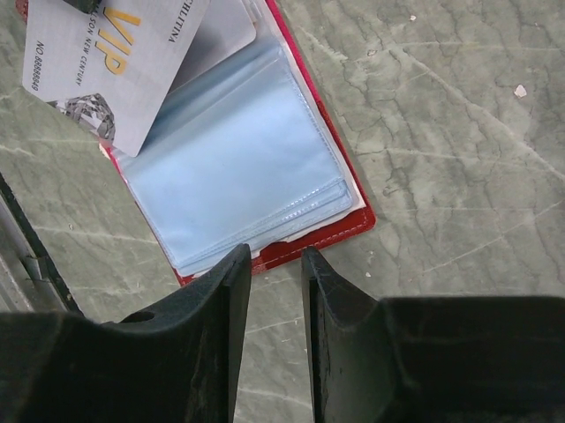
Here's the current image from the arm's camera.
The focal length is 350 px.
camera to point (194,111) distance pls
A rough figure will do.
about 6 in

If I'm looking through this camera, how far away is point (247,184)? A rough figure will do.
about 6 in

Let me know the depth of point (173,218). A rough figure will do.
about 6 in

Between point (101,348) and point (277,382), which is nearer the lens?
point (101,348)

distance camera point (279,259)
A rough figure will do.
about 7 in

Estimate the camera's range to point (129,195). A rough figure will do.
about 7 in

